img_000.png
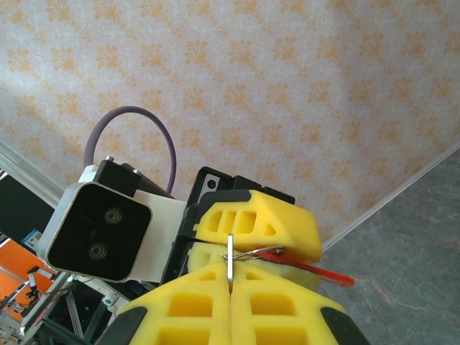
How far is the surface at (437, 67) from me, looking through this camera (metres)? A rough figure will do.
0.62
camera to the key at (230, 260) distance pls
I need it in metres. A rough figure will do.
0.09
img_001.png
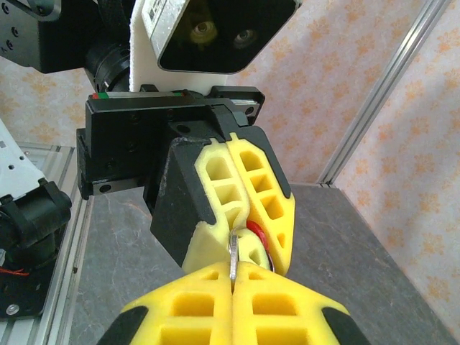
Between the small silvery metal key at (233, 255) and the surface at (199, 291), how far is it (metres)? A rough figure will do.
0.02
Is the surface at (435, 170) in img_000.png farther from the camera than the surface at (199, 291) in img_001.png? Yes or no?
Yes
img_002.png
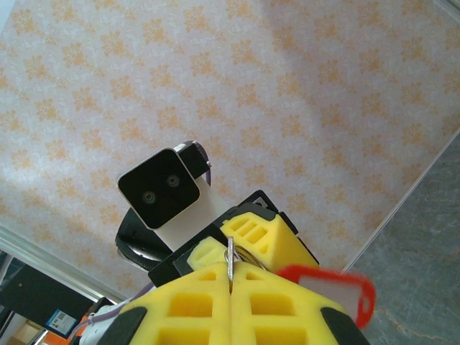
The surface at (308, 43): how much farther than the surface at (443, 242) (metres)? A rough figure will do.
0.15
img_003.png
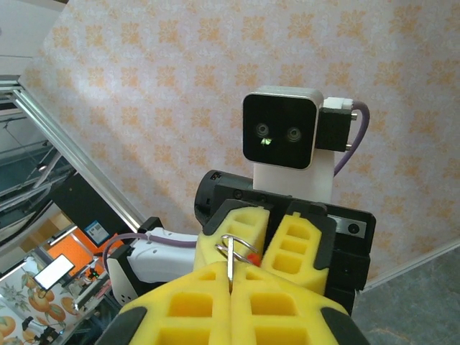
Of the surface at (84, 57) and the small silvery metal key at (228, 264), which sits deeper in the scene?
surface at (84, 57)
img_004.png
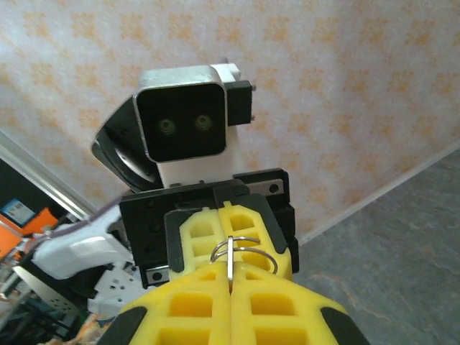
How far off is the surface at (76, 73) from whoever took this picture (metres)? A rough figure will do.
0.58
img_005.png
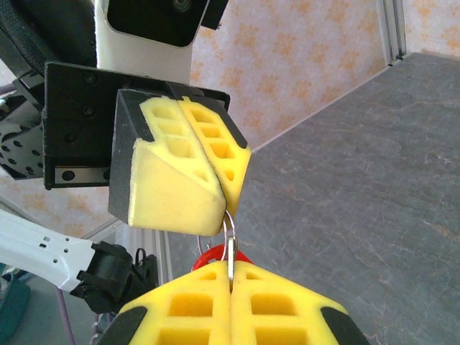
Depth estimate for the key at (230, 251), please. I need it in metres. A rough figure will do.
0.09
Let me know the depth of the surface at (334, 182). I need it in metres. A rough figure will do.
0.50
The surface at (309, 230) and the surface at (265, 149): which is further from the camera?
surface at (265, 149)
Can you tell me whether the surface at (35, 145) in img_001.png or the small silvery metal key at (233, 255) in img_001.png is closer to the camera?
small silvery metal key at (233, 255) in img_001.png
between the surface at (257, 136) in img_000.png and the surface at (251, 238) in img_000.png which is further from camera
surface at (257, 136) in img_000.png
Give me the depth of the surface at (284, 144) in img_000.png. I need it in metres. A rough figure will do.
0.67
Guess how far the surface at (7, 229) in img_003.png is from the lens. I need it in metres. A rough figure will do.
3.91
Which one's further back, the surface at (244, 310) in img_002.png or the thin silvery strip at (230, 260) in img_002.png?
thin silvery strip at (230, 260) in img_002.png
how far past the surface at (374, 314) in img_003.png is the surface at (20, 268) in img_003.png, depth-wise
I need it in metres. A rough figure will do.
2.59
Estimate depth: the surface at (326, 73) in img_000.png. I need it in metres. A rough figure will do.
0.62
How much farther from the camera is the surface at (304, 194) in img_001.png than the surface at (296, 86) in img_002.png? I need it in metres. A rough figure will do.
0.19
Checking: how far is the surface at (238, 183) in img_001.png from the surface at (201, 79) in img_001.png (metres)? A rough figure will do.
0.06
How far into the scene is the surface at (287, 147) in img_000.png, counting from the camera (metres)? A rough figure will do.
0.67
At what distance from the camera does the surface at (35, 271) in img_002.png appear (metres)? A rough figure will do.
0.82
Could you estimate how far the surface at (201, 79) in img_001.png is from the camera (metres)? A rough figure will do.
0.15
